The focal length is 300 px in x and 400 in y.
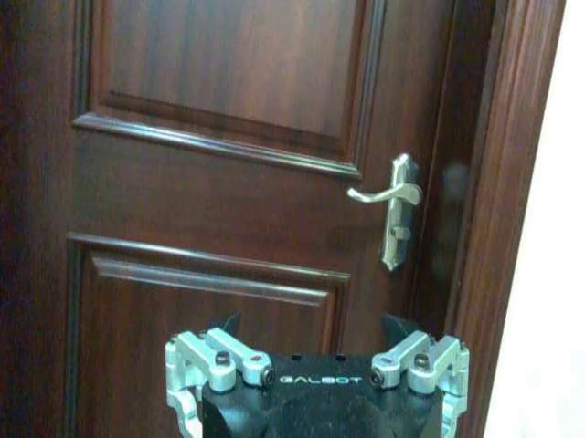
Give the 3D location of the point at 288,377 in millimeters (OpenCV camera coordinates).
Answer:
(-3, 48, 124)

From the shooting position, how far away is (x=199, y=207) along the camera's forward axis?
45.4 cm

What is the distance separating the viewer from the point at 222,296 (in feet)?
1.54

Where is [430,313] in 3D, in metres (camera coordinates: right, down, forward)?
(0.203, 0.102, 0.448)

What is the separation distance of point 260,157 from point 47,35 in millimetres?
314

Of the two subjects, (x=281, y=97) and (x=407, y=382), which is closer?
(x=407, y=382)

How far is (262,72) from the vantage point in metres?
0.44

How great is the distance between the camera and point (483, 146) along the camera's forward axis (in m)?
0.38

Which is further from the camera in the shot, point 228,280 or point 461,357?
point 228,280

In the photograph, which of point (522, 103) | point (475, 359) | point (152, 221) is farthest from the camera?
point (152, 221)

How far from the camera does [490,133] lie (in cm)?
37.7

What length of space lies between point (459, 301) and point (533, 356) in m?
0.13

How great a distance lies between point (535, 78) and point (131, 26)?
21.02 inches

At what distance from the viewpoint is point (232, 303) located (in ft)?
1.55

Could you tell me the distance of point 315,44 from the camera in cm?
44.2

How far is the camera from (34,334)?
17.85 inches

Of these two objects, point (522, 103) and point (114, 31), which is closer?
point (522, 103)

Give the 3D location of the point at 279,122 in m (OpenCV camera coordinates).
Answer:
(-0.026, -0.114, 0.451)

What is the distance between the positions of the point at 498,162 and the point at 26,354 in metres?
0.71

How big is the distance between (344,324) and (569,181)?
1.133ft

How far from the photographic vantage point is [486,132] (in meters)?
0.38

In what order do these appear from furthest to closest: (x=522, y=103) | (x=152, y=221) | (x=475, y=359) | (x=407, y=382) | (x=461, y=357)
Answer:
(x=152, y=221) → (x=475, y=359) → (x=522, y=103) → (x=461, y=357) → (x=407, y=382)

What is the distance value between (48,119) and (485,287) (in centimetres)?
62.7
